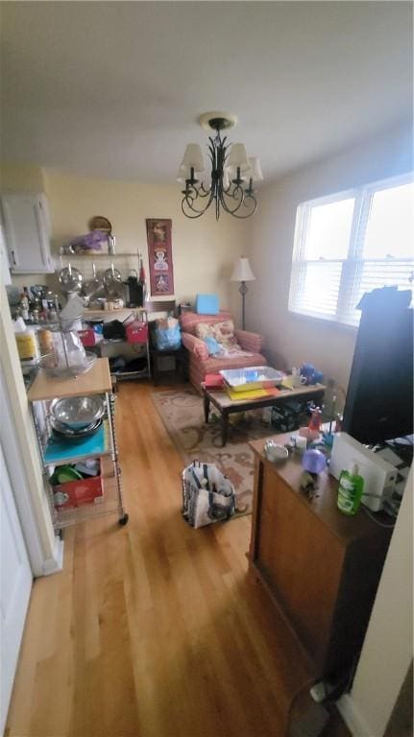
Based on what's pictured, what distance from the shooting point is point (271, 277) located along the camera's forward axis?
12.8ft

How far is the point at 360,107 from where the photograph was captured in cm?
196

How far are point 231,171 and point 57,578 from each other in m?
2.56

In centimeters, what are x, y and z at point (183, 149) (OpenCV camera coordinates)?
(-20, -191, 262)

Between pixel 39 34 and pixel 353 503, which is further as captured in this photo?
pixel 39 34

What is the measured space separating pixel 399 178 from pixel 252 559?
2839mm

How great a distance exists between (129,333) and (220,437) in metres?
1.81

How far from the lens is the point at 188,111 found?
1973 mm

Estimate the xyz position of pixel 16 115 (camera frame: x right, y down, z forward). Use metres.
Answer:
(-1.28, -1.70, 2.02)

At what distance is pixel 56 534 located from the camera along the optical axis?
1.60 meters

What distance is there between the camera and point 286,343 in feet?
12.2

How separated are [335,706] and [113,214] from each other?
169 inches

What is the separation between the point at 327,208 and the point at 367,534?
122 inches

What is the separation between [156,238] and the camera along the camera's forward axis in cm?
387

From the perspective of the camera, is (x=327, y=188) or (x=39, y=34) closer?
(x=39, y=34)

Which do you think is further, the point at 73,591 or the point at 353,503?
the point at 73,591

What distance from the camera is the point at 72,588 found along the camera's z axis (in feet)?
4.65

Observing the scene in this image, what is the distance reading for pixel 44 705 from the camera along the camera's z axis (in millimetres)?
1036

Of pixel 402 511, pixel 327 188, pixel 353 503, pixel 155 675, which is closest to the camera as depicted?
pixel 402 511

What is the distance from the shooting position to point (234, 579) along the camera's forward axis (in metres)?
1.46

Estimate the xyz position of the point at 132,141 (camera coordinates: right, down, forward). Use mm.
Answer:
(-606, -1836, 2434)

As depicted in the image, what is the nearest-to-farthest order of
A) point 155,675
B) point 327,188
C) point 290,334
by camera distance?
point 155,675, point 327,188, point 290,334

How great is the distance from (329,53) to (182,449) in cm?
255
